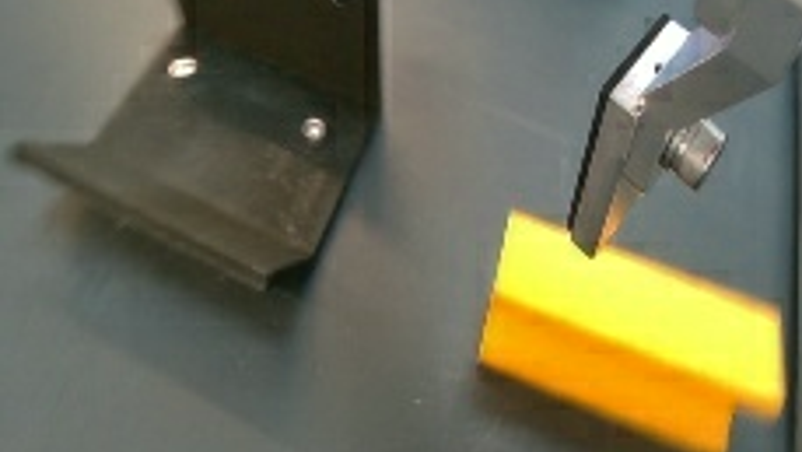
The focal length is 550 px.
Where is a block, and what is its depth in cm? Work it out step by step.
Pixel: (670, 355)
Opposite edges: (496, 293), (782, 399)
Apparent size = sqrt((782 - 496)**2 + (399 - 293)**2) = 305 px
True size ~ 9.8 cm
Distance from the camera = focal length * true size / apparent size = 550 * 9.8 / 305 = 17.7 cm
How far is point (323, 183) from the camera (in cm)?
25.7
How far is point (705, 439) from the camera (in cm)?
21.1
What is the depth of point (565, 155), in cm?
28.2
